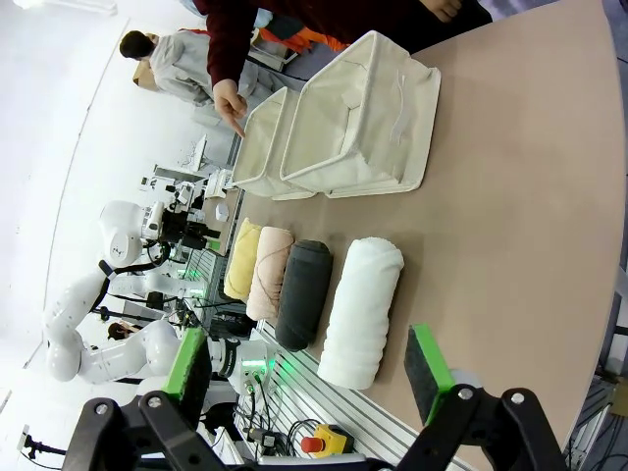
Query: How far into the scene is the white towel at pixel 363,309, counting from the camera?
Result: 0.47 metres
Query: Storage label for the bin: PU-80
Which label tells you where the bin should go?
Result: PU-80
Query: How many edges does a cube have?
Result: Twelve
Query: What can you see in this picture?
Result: I can see rolled-up cloths in yellow, beige, dark grey and white beside two cream fabric baskets on a table, with white robot arms and people in the background.
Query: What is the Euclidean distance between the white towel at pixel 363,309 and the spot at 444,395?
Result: 0.38 metres
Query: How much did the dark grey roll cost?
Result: I can't tell from the photo.
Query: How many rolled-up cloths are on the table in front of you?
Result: Four
